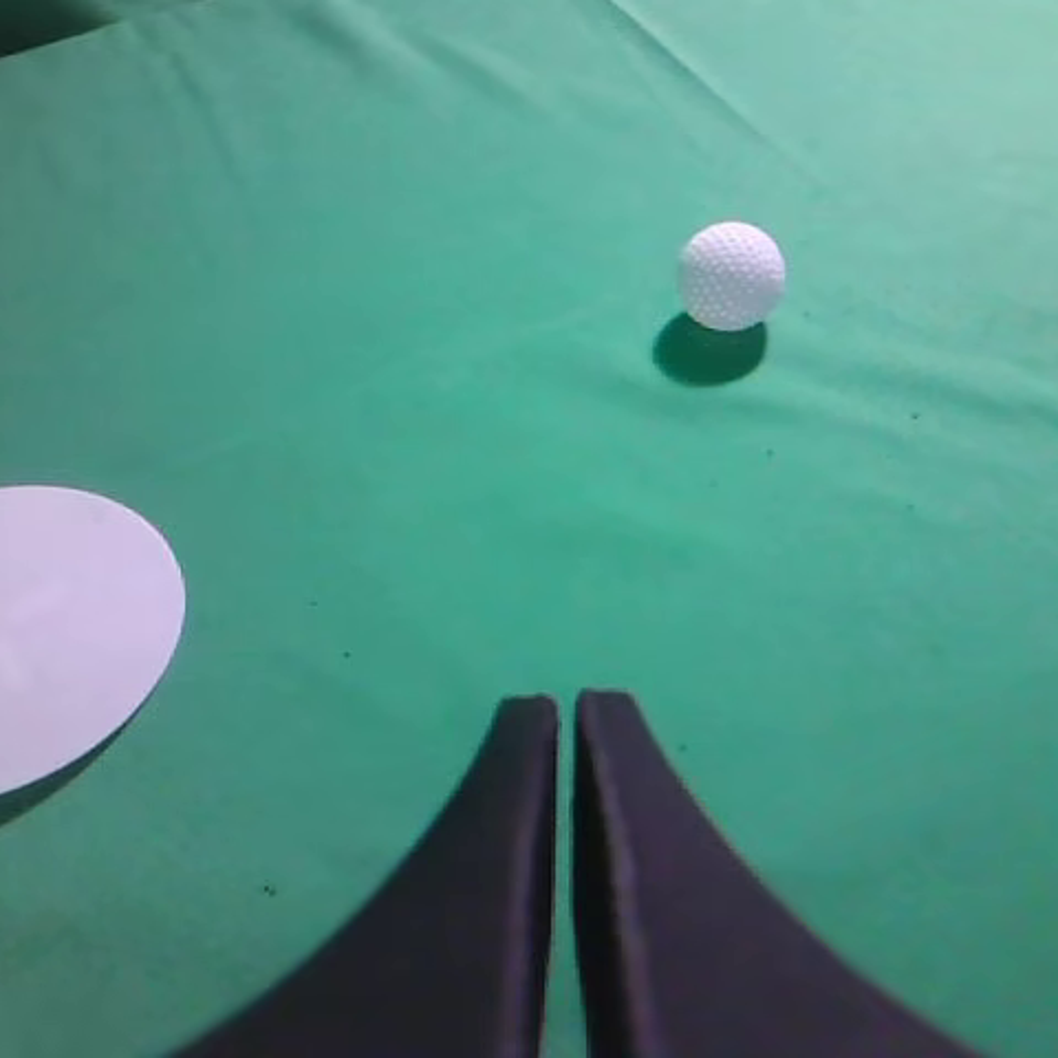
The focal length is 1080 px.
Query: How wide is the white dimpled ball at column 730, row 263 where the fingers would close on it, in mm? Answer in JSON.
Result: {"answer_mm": 37}
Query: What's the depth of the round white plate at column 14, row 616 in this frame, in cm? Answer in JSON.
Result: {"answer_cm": 35}
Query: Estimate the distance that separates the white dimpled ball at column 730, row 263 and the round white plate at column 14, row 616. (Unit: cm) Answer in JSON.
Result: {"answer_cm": 27}
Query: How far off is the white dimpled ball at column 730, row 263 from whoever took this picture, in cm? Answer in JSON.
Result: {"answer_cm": 38}
